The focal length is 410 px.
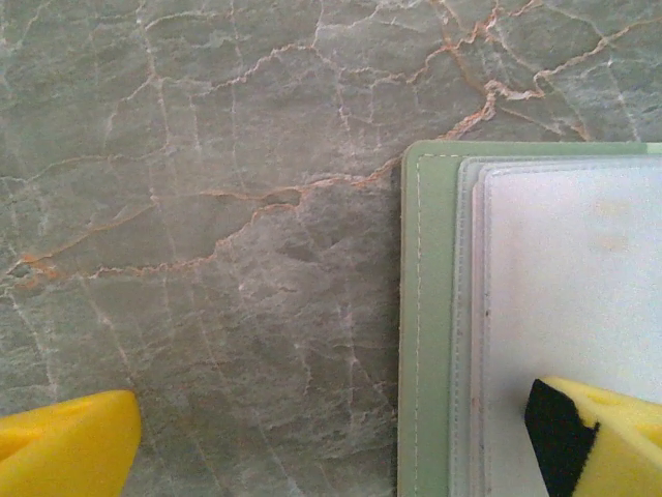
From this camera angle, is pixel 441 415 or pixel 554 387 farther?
pixel 441 415

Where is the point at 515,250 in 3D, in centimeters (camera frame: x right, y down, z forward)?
(4.6, 0.0, 9.9)

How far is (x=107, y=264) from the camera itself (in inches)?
4.09

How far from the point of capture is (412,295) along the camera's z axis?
0.10 metres

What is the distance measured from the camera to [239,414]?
104mm

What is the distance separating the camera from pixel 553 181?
0.325ft

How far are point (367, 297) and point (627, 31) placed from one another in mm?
92

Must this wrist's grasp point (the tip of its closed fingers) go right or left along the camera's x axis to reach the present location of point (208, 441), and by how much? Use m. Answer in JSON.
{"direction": "left", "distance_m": 0.032}

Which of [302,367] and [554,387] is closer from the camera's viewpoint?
[554,387]

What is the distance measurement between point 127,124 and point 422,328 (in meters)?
0.09

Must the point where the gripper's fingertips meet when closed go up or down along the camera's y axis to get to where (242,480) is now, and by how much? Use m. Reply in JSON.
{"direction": "down", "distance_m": 0.025}

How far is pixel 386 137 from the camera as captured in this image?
0.333ft

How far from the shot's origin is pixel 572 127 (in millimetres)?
101

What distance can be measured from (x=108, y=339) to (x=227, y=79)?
73 millimetres

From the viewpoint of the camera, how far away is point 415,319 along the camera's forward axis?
103 mm

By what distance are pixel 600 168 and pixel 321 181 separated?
2.70 inches

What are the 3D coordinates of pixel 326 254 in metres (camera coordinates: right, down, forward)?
(0.000, 0.001, 0.103)

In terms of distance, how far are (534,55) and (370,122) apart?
0.144 ft

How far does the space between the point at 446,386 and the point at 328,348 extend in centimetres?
3.2

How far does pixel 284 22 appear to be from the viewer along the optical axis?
101mm

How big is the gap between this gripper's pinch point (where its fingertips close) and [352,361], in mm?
13

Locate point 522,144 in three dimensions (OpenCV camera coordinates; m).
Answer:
(0.049, -0.026, 0.101)

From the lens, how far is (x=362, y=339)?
4.06 inches

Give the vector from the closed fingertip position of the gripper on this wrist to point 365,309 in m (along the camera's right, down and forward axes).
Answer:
(0.009, -0.020, 0.009)
